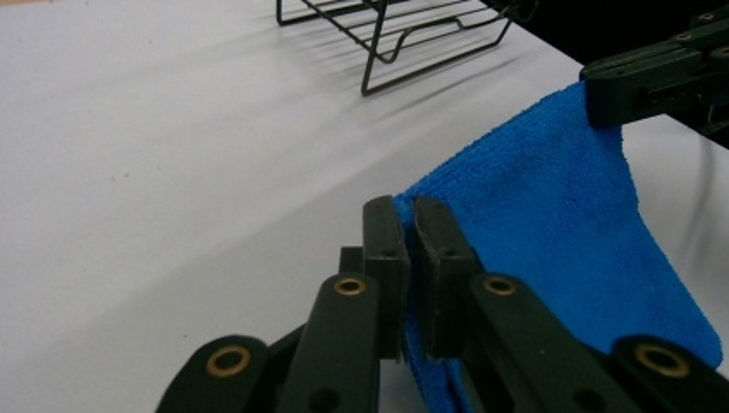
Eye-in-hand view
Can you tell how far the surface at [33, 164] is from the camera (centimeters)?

18.2 cm

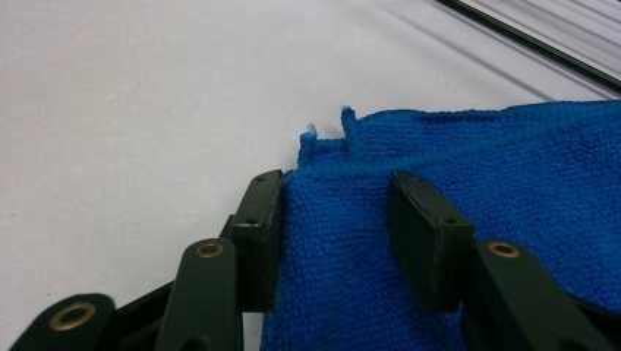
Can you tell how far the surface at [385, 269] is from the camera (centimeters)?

8.5 cm

